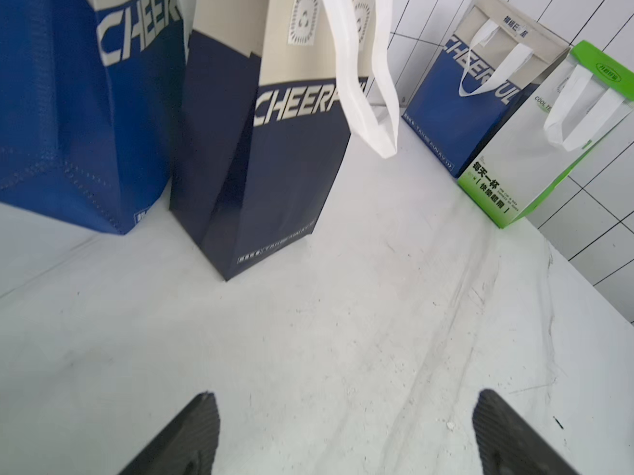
sideways + vertical offset from gripper axis to the takeout bag located at (52, 11)
Give it in m.

0.160 m to the left, 0.104 m up.

How far should the end effector advance along its axis to be level with the takeout bag located at (52, 11), in m?

~0.152 m.

